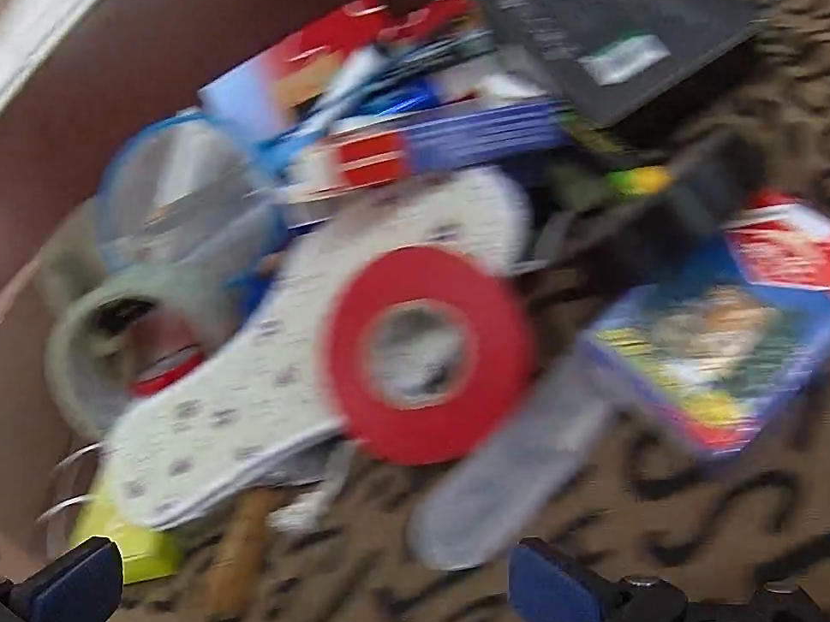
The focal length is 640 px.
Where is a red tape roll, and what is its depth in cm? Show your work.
Pixel: (427, 286)
Endpoints: (350, 432), (494, 278)
Size in pixels = √((494 − 350)² + (432 − 278)²) = 211 px
Actual size ≈ 7.2 cm
Depth = focal length × actual size ÷ size in pixels = 640 × 7.2 ÷ 211 = 21.8 cm
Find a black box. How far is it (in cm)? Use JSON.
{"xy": [612, 15], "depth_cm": 21.5}
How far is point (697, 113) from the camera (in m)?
0.227
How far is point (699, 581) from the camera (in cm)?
12.8
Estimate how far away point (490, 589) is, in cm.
17.1
